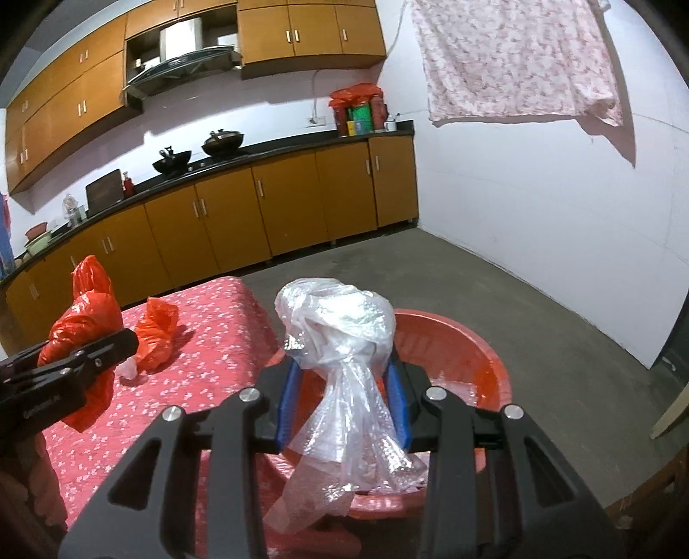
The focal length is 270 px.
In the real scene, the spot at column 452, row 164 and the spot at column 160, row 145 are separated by 2.17 metres, point to point.
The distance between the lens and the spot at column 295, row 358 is 0.10 metres.
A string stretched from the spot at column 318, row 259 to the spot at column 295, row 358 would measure 1.68 metres.
